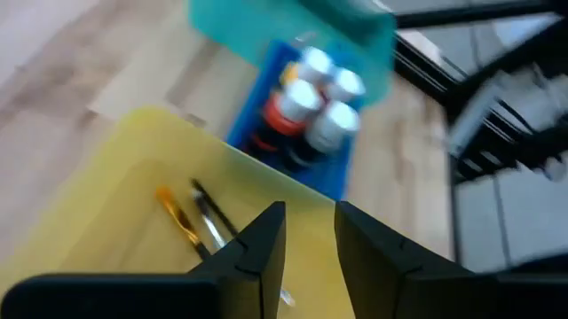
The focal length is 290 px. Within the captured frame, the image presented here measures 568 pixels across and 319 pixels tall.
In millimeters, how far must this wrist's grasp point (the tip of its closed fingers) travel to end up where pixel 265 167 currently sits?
117

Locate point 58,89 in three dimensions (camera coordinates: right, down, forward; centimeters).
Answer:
(-19.0, -6.1, 23.6)

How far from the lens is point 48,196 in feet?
0.670

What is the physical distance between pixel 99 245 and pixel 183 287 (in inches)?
8.53

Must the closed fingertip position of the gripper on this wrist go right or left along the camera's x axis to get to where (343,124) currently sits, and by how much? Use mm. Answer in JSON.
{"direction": "right", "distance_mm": 35}

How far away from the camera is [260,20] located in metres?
0.302

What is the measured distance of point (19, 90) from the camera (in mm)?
222

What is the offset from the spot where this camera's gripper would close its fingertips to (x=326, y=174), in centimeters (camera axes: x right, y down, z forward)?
(2.8, -0.8, 16.5)

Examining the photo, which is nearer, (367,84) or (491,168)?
(367,84)

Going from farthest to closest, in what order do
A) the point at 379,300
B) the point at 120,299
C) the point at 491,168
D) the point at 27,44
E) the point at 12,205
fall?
the point at 491,168
the point at 27,44
the point at 12,205
the point at 379,300
the point at 120,299

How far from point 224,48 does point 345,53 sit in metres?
0.192

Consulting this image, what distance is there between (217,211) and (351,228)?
0.620 ft

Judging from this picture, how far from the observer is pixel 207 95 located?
30.2 cm

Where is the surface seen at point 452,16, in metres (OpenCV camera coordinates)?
(0.244, -0.216, 0.420)

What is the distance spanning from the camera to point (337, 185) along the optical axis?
0.865 ft

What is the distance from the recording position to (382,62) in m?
0.381

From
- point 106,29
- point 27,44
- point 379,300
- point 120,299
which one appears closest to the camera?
point 120,299

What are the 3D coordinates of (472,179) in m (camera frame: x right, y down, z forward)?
(0.435, 0.040, 0.666)

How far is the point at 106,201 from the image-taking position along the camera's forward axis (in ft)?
0.721

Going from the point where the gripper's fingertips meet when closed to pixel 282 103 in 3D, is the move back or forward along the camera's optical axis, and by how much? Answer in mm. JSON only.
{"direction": "forward", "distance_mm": 120}

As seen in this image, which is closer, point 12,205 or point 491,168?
point 12,205

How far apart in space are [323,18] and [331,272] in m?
0.371

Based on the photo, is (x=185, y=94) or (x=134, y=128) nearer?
(x=134, y=128)

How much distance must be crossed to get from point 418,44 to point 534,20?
0.615 ft

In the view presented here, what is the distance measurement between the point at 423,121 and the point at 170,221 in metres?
0.428

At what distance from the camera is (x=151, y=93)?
0.273 m

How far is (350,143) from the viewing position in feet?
0.934
